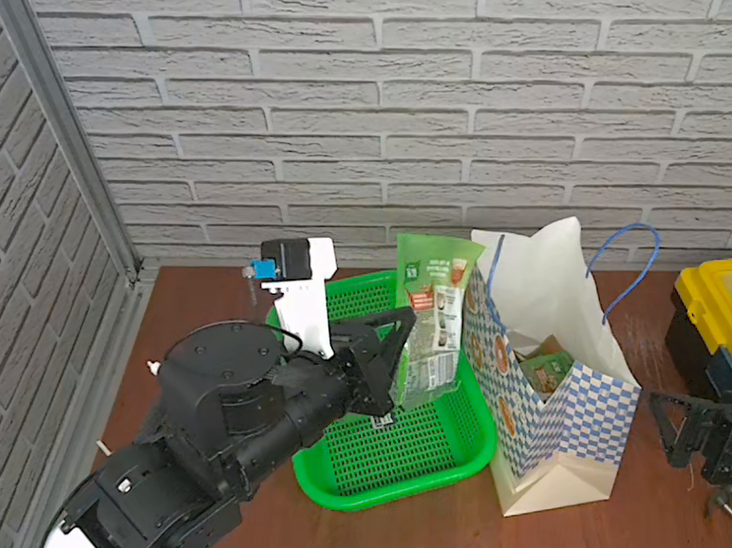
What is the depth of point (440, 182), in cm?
113.1
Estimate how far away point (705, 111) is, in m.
1.03
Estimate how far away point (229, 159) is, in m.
1.10
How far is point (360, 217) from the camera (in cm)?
118.6
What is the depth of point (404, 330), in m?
0.59
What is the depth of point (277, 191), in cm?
114.7
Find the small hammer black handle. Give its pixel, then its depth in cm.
(722, 495), 94.5 cm
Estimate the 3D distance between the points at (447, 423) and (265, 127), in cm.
52.9
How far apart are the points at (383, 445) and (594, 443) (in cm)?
30.8
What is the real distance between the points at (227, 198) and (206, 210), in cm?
4.9
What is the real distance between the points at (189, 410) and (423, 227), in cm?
85.5
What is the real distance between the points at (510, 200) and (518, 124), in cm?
14.3
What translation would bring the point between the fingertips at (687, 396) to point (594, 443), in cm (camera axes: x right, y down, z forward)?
-5.3, 7.2, 16.1
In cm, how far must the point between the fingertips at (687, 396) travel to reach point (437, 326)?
26.4
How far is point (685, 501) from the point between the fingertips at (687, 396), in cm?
33.0
